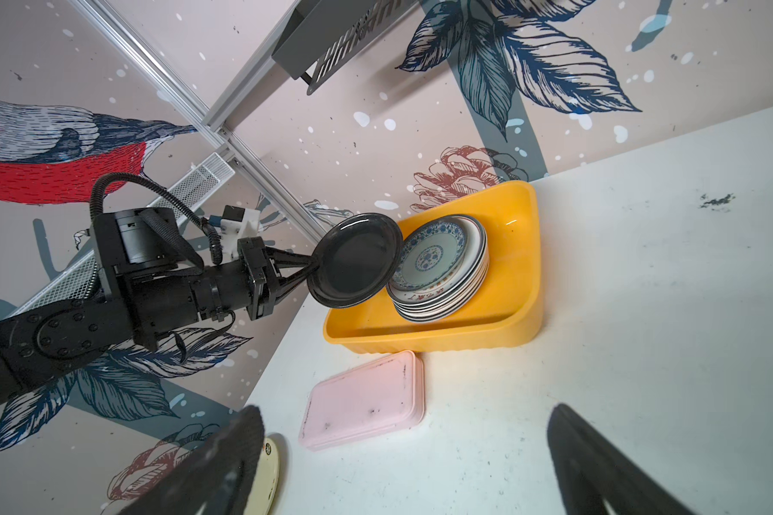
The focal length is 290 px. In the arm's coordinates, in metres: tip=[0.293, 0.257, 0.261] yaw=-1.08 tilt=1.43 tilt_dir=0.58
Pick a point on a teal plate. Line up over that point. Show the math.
Teal plate: at (430, 259)
Where the gripper would land: below the image
Gap right in the image ≈ -0.070 m
Gap up in the image ≈ 0.332 m
Image right, in the arm's axes = (cos(yaw), sin(yaw)) = (cos(-1.08), sin(-1.08)) = (0.471, -0.882)
Image up, in the arm's axes = (-sin(yaw), cos(yaw)) = (0.882, 0.471)
Move = gap right · image right + gap up · image up = -0.070 · (0.471, -0.882) + 0.332 · (0.882, 0.471) = (0.260, 0.218) m
Goal = tip + move = (0.293, 0.257) + (0.260, 0.218) = (0.553, 0.475) m
Length of the move = √(0.260² + 0.218²) = 0.339 m
Lined up before moving (within 0.02 m)? 0.339 ≥ 0.02, so no
